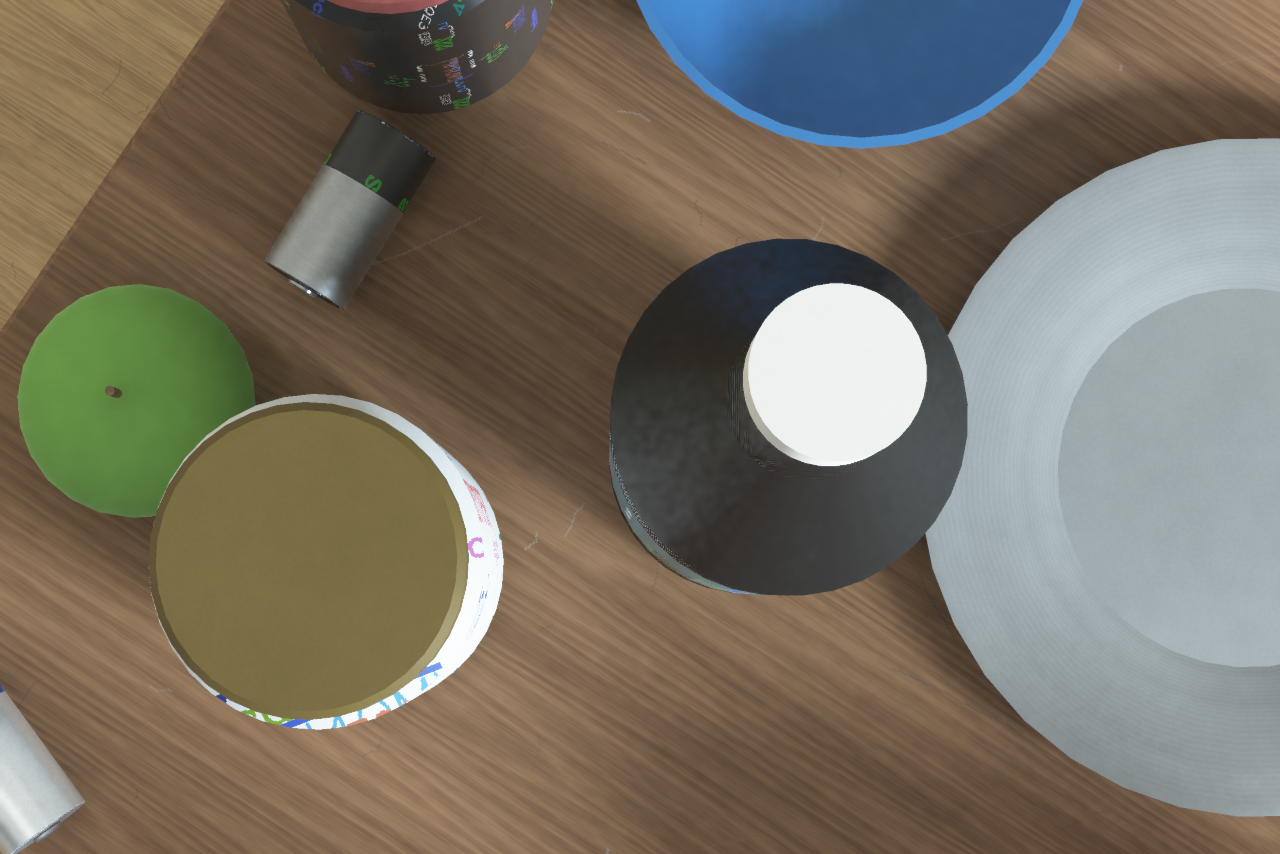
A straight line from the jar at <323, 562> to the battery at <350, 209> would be 15.1 centimetres long.
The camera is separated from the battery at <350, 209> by 71.3 centimetres.
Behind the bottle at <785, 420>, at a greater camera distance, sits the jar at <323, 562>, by 15.7 centimetres.
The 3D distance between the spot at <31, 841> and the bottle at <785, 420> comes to 35.7 centimetres.
